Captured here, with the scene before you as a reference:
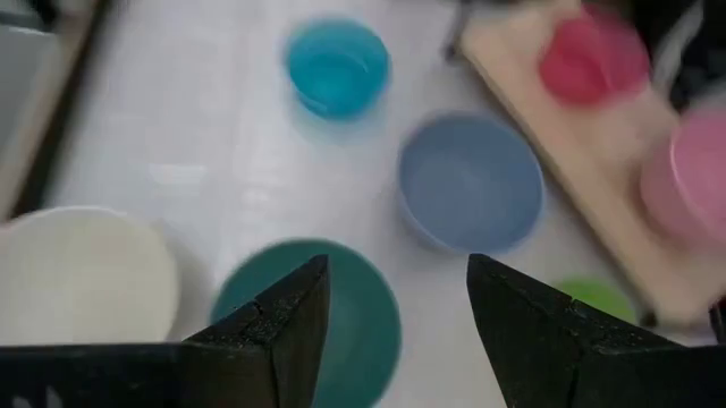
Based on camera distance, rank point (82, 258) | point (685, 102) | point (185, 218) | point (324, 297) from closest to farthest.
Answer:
point (324, 297), point (82, 258), point (185, 218), point (685, 102)

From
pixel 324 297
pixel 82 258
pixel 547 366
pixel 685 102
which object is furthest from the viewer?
pixel 685 102

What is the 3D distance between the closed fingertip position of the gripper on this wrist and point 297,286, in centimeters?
3.7

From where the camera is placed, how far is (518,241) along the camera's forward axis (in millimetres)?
338

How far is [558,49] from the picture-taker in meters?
0.430

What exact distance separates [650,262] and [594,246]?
59mm

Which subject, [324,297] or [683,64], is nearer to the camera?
[324,297]

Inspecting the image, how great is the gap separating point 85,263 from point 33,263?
3.3 centimetres

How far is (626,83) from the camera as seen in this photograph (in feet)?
1.351

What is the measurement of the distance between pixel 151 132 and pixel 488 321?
411 millimetres

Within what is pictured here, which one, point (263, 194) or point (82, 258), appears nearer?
point (82, 258)

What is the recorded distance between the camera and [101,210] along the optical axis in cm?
28.5

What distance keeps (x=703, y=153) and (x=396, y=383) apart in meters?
0.398

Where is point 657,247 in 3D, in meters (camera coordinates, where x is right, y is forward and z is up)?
(0.315, 0.394, -0.042)

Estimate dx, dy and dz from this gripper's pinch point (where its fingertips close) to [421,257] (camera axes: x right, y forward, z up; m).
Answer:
(0.049, 0.288, -0.034)

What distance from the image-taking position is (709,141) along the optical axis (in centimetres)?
38.4

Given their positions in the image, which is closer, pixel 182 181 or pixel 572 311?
pixel 572 311

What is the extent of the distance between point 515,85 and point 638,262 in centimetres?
23.9

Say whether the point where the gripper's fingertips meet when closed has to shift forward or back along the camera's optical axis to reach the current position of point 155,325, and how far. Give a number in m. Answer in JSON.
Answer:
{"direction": "forward", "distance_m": 0.185}

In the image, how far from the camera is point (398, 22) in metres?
0.501

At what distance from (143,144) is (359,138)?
0.232m

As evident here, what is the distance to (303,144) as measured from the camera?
417 millimetres

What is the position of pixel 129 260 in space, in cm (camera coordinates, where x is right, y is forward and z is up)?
(-20.2, 31.0, -4.4)

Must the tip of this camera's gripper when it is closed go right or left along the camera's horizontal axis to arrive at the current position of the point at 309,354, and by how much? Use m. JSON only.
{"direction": "left", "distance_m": 0.023}

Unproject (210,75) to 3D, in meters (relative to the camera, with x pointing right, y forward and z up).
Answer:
(-0.182, 0.425, 0.155)

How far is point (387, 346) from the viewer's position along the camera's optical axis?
1.017ft

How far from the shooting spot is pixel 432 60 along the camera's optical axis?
489mm
